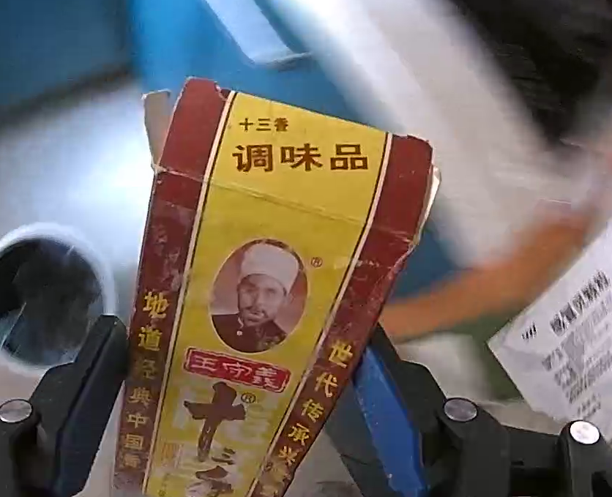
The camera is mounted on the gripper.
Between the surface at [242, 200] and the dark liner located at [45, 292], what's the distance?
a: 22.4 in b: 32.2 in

b: 32.2 in

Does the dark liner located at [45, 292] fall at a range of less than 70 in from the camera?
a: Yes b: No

a: Yes

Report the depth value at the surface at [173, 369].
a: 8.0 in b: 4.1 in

b: 4.1 in

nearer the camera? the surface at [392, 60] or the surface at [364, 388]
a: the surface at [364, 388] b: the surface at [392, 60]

a: the surface at [364, 388]

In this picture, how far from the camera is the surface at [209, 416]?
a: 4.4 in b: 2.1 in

a: 4.4 in

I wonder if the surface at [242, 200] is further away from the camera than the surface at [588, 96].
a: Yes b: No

b: No

